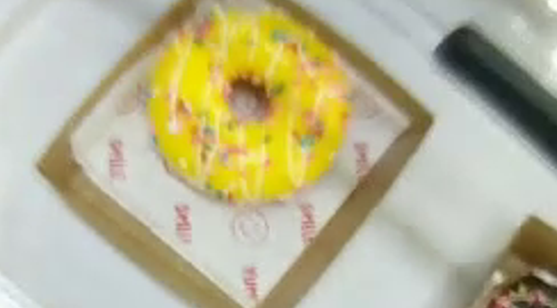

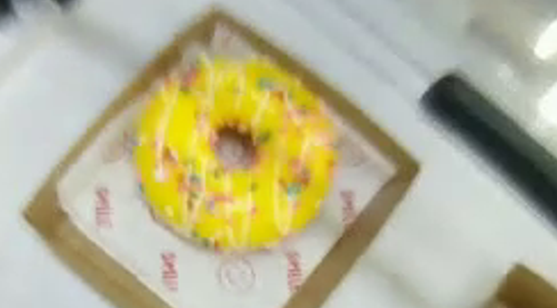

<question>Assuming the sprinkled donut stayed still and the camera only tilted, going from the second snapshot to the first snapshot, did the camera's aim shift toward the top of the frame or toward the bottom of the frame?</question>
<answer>toward the bottom of the frame</answer>
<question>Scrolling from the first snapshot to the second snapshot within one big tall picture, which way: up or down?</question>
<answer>up</answer>
